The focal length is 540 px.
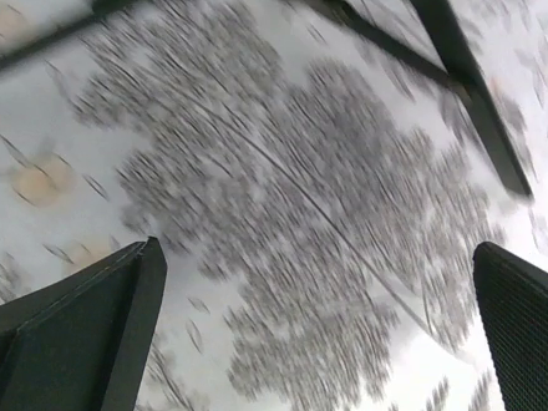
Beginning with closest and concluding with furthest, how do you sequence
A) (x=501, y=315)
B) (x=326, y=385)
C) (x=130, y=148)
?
(x=501, y=315)
(x=130, y=148)
(x=326, y=385)

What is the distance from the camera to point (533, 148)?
18.8 cm

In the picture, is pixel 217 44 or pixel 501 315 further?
pixel 217 44

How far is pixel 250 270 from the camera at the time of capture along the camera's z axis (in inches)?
6.65

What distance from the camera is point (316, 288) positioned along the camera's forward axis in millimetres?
174

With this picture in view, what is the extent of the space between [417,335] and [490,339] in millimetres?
55

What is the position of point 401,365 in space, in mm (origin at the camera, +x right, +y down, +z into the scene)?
(44, 55, 184)

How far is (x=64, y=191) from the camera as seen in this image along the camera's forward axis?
155 millimetres

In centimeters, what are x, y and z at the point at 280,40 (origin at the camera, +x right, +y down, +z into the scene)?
(0.2, -5.1, 16.4)

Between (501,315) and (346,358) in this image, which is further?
(346,358)

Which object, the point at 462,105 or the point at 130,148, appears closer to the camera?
the point at 130,148

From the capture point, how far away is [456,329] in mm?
188

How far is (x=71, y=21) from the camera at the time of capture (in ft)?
0.49

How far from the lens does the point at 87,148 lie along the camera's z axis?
15.5 cm

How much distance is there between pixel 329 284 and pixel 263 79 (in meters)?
0.07

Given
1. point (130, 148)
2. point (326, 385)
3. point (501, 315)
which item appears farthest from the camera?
point (326, 385)

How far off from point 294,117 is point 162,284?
63 mm

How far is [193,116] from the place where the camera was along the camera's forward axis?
0.16 metres

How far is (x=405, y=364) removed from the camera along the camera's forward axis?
185mm

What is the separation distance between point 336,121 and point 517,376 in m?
0.09

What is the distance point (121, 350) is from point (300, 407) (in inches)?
3.01

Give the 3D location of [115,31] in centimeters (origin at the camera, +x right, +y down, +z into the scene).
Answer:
(-4.5, -4.9, 15.3)
